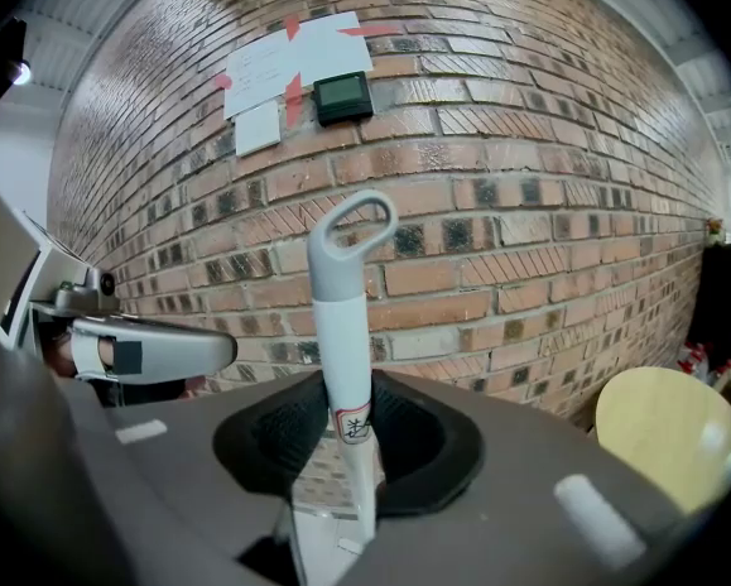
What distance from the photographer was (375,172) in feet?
0.834

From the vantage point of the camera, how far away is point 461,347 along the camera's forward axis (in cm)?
32.5

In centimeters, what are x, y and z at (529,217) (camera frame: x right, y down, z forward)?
(27.9, -12.1, 25.2)

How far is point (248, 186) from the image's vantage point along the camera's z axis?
0.885 feet

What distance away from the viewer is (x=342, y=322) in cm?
8.0

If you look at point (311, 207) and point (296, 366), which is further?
point (296, 366)

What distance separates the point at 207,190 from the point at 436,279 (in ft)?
1.501

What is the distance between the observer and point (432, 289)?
0.299m

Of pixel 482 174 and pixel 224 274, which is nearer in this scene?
pixel 482 174

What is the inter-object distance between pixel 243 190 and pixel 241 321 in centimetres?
25.4

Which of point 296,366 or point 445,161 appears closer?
point 445,161

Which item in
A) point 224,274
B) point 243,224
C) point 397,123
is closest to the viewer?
point 397,123

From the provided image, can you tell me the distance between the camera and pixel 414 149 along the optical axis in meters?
0.240

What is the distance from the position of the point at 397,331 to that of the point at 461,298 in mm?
121

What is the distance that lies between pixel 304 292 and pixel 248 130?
31.2cm

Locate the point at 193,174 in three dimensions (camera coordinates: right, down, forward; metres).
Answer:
(-0.355, -0.240, 0.265)

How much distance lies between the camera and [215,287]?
0.329 meters

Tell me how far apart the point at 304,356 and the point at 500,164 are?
1.590ft

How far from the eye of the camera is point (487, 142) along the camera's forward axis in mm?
225

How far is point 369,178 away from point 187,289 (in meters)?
0.456

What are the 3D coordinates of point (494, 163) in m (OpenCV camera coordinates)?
(0.209, -0.202, 0.234)

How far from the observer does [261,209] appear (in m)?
0.281

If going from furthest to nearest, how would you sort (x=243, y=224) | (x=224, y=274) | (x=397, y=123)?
(x=224, y=274)
(x=243, y=224)
(x=397, y=123)
